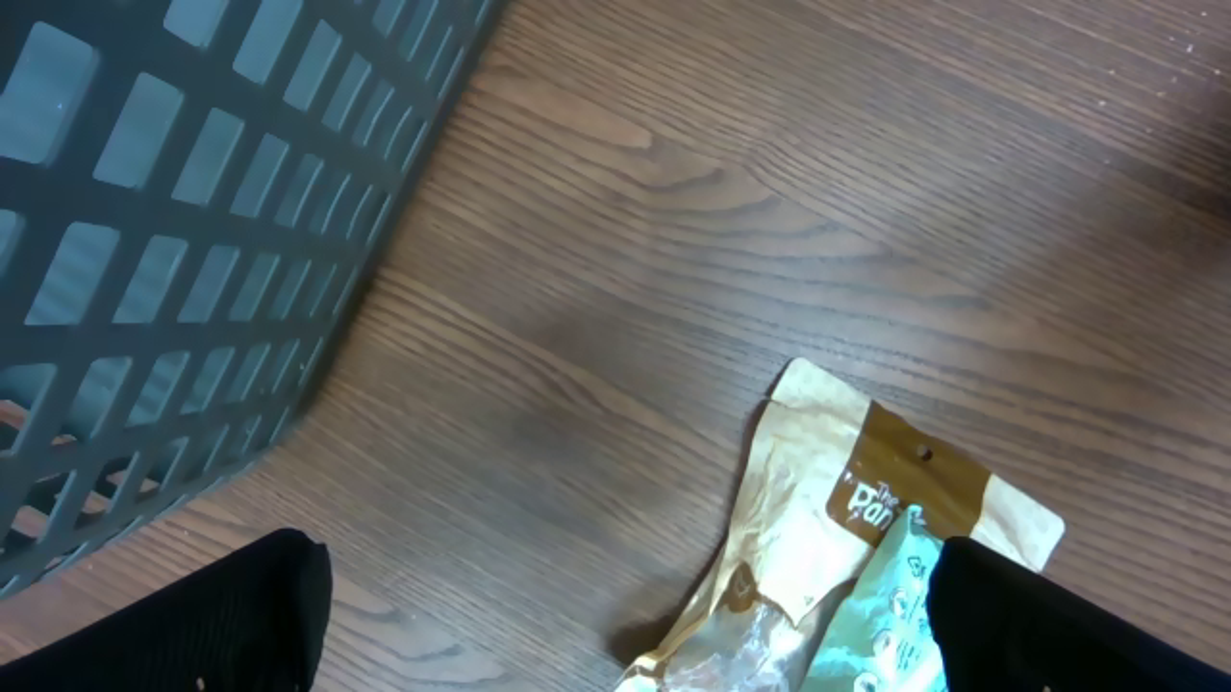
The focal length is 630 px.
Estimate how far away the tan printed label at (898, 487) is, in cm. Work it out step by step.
Actual span ~ 6.9 cm
Endpoints: (849, 460), (972, 528)
Apparent span = sqrt((972 - 849)**2 + (528 - 460)**2) = 141 px
Distance = focal length * actual span / apparent span = 630 * 6.9 / 141 = 30.8 cm
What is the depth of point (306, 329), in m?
0.273
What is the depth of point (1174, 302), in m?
0.299
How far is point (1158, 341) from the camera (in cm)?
30.0
